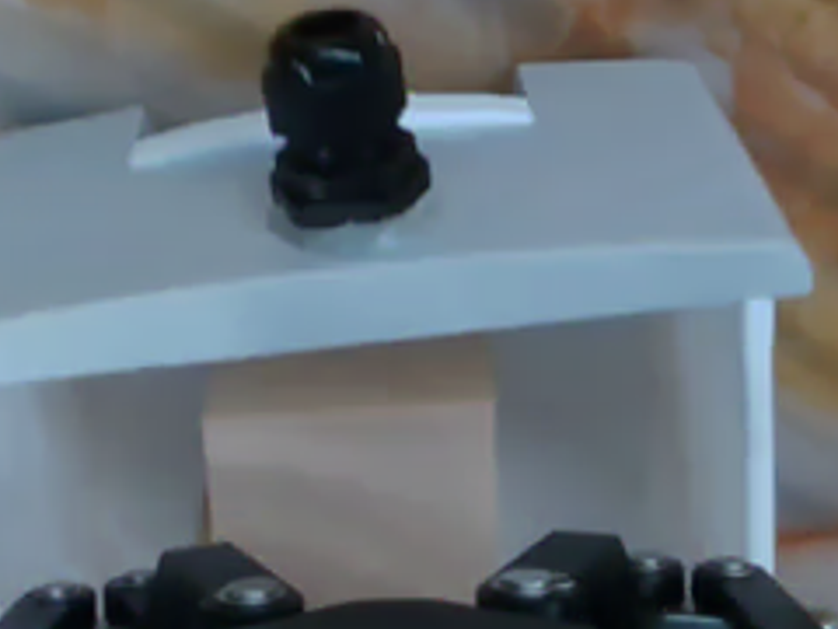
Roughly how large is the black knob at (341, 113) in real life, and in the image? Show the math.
Real size ≈ 3.8 cm
Edge pixels: (329, 13), (355, 221)
Apparent size = √((355 − 329)² + (221 − 13)²) = 210 px
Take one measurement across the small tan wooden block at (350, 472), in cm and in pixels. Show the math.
Real size ≈ 5.8 cm
Edge pixels: (208, 477), (494, 468)
Apparent size = √((494 − 208)² + (477 − 468)²) = 286 px
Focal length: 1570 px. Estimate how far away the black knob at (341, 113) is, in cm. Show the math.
Distance from the camera = focal length × real size ÷ apparent size = 1570 × 3.8 ÷ 210 = 28.4 cm
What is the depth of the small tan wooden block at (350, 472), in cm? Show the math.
Distance from the camera = focal length × real size ÷ apparent size = 1570 × 5.8 ÷ 286 = 31.8 cm
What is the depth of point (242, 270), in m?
0.277
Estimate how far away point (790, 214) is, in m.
0.381
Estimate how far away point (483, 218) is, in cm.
28.8
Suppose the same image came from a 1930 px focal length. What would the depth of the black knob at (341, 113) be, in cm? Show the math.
Distance from the camera = focal length × real size ÷ apparent size = 1930 × 3.8 ÷ 210 = 34.9 cm
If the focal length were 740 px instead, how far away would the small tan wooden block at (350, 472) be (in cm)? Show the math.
Distance from the camera = focal length × real size ÷ apparent size = 740 × 5.8 ÷ 286 = 15.0 cm
